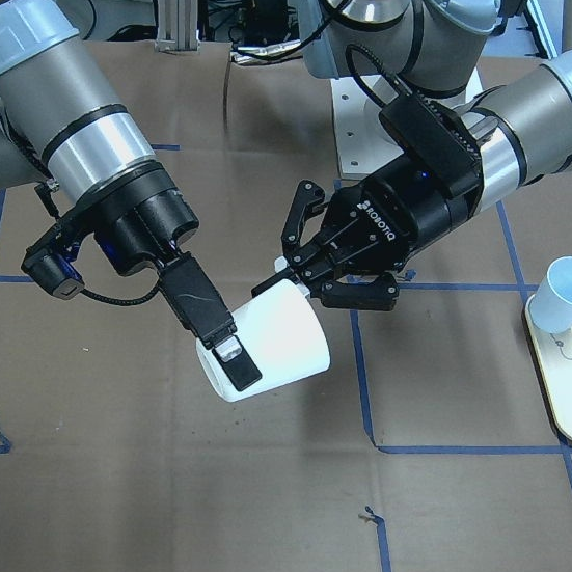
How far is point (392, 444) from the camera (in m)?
0.868
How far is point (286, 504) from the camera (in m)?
0.829
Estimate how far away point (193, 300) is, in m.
0.494
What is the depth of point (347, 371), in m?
0.915
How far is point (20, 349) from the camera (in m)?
0.906
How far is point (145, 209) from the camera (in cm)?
52.5
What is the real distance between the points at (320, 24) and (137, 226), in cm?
53.4
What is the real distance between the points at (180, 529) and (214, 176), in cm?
52.9
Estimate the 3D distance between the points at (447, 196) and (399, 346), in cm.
40.4
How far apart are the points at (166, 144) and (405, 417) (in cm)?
54.2
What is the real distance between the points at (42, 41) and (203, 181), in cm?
55.2
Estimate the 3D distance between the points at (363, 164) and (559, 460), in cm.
50.0
